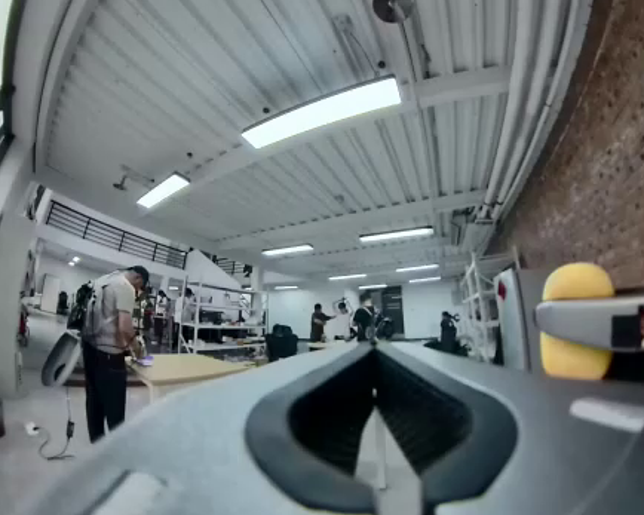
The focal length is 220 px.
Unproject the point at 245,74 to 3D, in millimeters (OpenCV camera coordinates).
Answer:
(-576, -1217, 1242)

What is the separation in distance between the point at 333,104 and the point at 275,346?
294.9 cm

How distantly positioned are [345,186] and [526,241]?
225.7 centimetres

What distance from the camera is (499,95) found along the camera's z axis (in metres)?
1.098

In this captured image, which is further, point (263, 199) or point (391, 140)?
point (263, 199)

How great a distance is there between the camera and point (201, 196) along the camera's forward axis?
9.570 feet

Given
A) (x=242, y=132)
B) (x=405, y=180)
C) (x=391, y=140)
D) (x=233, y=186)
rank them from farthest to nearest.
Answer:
(x=233, y=186), (x=405, y=180), (x=391, y=140), (x=242, y=132)

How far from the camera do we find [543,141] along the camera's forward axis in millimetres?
1102

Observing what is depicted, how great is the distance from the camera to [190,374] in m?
1.561

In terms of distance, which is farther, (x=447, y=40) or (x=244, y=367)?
(x=244, y=367)

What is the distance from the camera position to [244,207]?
3.212 m

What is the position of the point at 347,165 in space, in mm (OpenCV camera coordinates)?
(253, -961, 2198)

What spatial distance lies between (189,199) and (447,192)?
3580 millimetres

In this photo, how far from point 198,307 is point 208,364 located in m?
2.053

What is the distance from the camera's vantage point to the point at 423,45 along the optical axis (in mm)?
921

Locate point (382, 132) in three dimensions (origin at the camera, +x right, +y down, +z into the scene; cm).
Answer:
(49.6, -108.8, 171.1)

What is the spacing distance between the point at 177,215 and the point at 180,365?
2.646 m

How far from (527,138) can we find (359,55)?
4.458 ft

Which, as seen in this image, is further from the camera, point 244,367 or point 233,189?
point 233,189

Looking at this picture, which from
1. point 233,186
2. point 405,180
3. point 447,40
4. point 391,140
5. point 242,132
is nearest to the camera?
point 447,40

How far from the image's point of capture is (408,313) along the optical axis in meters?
4.837

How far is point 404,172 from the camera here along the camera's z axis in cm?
224.6

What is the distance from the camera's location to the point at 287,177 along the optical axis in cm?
246.2
